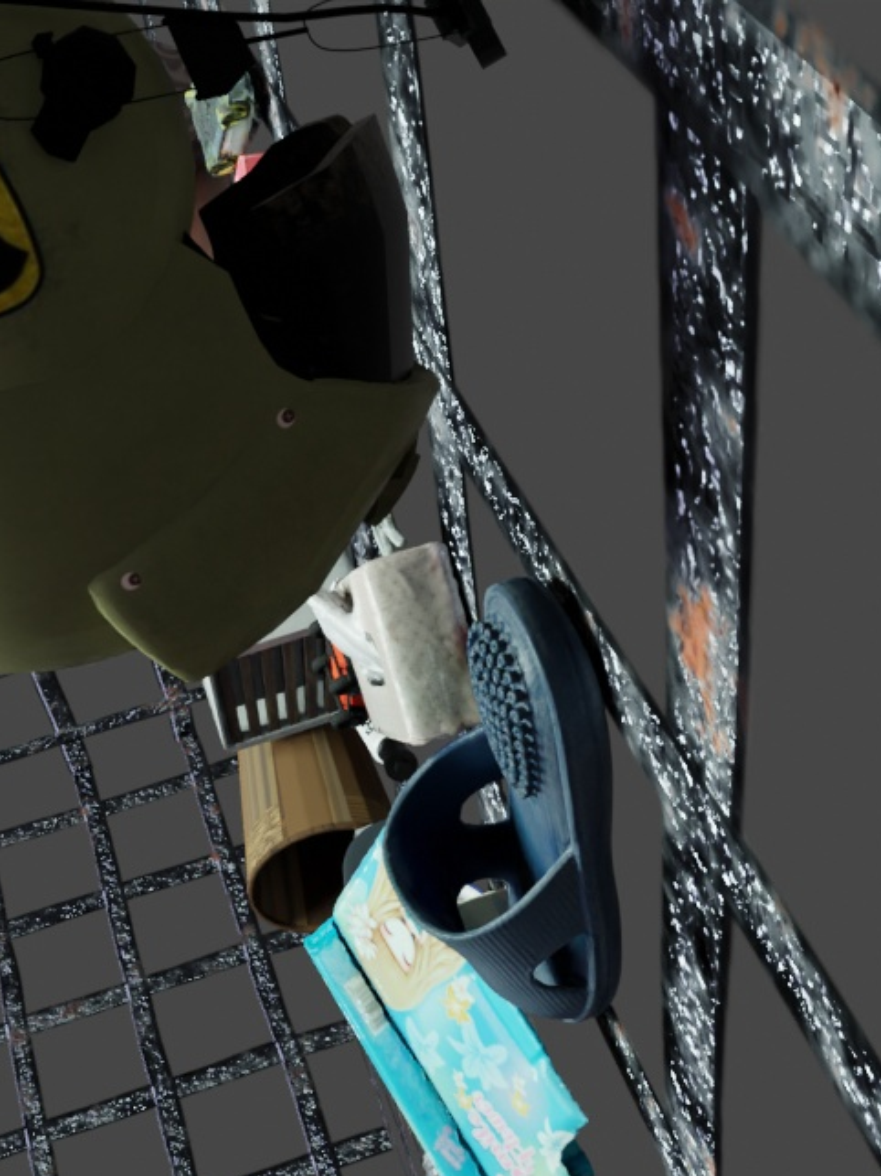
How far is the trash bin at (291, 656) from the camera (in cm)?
122.3
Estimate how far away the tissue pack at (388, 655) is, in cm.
87.0
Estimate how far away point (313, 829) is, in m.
1.293
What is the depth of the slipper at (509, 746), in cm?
68.1
